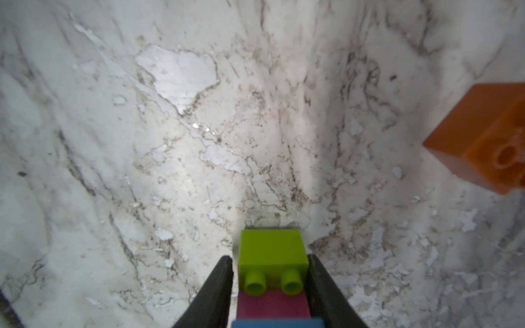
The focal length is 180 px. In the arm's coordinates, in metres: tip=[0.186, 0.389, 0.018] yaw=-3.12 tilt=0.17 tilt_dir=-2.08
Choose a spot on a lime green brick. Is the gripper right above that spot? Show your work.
Lime green brick: at (272, 254)
Where the gripper would land: (265, 268)
Offset right in the image ≈ 0.002 m
Offset up in the image ≈ 0.015 m
Image right, in the arm's axes = (cos(yaw), sin(yaw)) = (cos(-3.12), sin(-3.12)) = (-1.000, -0.022)
Image up, in the arm's axes = (-sin(yaw), cos(yaw)) = (0.022, -1.000)
Move = offset right · image right + offset up · image up = 0.002 · (-1.000, -0.022) + 0.015 · (0.022, -1.000) = (-0.002, -0.015) m
Target = tip + move = (0.186, 0.389) + (-0.002, -0.015) = (0.184, 0.374) m
Length of the move = √((-0.002)² + (-0.015)²) = 0.015 m
Lined up (within 0.02 m)? 0.015 < 0.02, so yes
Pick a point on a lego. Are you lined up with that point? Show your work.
Lego: at (476, 141)
Where the gripper would land: (265, 268)
Offset right in the image ≈ 0.080 m
Offset up in the image ≈ 0.064 m
Image right, in the arm's axes = (cos(yaw), sin(yaw)) = (cos(-3.12), sin(-3.12)) = (-1.000, -0.022)
Image up, in the arm's axes = (-sin(yaw), cos(yaw)) = (0.022, -1.000)
Move = offset right · image right + offset up · image up = 0.080 · (-1.000, -0.022) + 0.064 · (0.022, -1.000) = (-0.079, -0.066) m
Target = tip + move = (0.186, 0.389) + (-0.079, -0.066) = (0.107, 0.323) m
Length of the move = √((-0.079)² + (-0.066)²) = 0.103 m
Lined up (within 0.02 m)? 0.103 ≥ 0.02, so no
